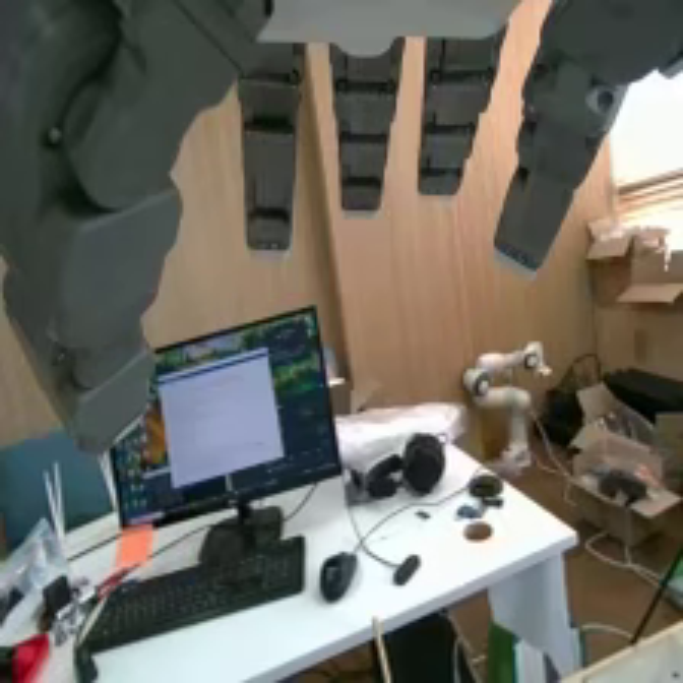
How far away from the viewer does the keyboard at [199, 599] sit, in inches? around 33.6 in
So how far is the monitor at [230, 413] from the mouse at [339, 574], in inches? around 16.1 in
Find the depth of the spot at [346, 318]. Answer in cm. around 254.3 cm
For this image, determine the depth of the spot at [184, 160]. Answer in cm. around 249.7 cm
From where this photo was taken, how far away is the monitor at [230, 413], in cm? around 102.1 cm
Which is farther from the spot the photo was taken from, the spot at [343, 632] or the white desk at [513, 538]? the white desk at [513, 538]
